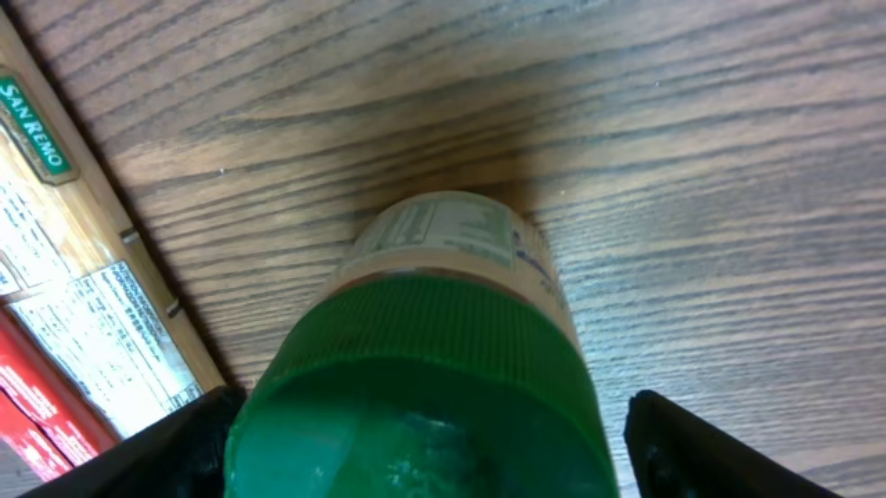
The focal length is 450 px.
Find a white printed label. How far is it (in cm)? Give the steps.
Location: (93, 324)
Opposite edges: (66, 373), (159, 319)
Span in pixels = sqrt((159 - 66)**2 + (373 - 319)**2) = 108 px
True span ~ 3.2 cm
Depth = focal length * true span / span in pixels = 450 * 3.2 / 108 = 13.3 cm
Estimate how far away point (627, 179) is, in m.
0.13
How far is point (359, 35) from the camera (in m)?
0.12
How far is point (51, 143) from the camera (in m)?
0.13
